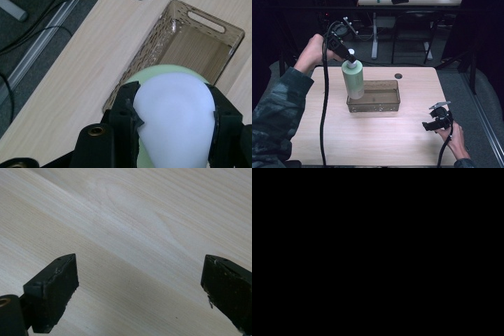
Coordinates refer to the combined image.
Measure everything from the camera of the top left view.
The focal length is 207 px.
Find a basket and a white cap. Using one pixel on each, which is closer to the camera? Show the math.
Basket: at (194, 41), depth ≈ 45.6 cm
White cap: at (174, 117), depth ≈ 8.2 cm
Comparison: 8.2 < 45.6
Closer to the camera: white cap
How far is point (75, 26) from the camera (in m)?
1.246
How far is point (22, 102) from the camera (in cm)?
121.8
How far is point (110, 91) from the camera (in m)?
0.469
